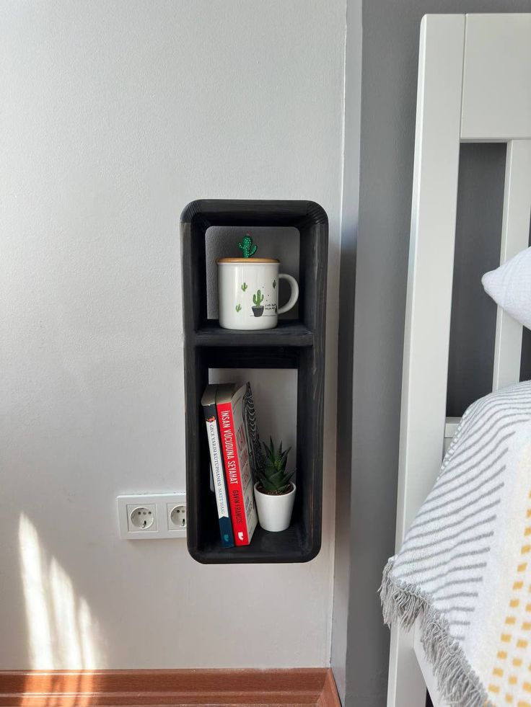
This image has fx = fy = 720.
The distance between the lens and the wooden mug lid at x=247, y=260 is 92.2 cm.
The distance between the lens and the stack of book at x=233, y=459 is 94.9 cm.
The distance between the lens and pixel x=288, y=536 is 100.5 cm.
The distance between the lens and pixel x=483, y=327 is 96.1 cm.
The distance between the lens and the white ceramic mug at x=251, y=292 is 92.4 cm.
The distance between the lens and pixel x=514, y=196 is 87.8 cm.
